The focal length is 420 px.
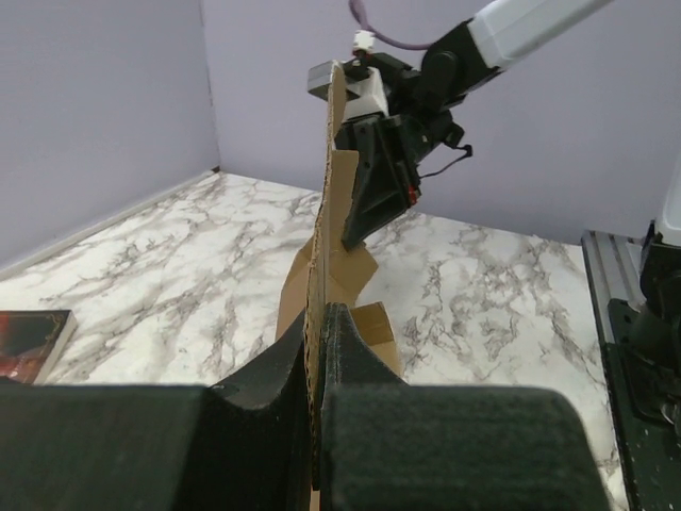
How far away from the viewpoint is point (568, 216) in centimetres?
71.0

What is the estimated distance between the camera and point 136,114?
69.8 cm

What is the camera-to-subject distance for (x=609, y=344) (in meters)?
0.476

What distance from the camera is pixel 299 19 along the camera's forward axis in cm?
72.1

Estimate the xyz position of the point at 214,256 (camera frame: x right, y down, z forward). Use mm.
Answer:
(-186, -7, 597)

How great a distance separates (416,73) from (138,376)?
0.416 meters

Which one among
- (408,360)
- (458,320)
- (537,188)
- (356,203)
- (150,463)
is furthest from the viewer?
(537,188)

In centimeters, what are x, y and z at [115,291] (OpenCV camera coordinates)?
(-28.4, 3.7, 51.3)

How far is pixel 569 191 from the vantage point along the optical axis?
69.0 cm

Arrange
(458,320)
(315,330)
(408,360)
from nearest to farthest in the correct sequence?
(315,330) → (408,360) → (458,320)

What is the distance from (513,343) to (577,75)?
421 mm

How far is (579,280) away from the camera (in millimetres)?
590

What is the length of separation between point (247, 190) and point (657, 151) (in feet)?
2.246

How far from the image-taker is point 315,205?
758mm

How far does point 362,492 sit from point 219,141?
0.958 metres

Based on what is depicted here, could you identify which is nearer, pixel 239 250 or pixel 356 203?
pixel 356 203

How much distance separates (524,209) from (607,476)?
48.6cm

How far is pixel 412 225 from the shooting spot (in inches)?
27.99

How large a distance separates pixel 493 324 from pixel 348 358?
44.5cm

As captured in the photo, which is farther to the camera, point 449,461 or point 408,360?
point 408,360

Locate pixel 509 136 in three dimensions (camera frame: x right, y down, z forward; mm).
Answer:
(271, -205, 684)

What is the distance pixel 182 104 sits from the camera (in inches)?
31.01

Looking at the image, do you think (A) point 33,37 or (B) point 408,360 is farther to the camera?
(A) point 33,37
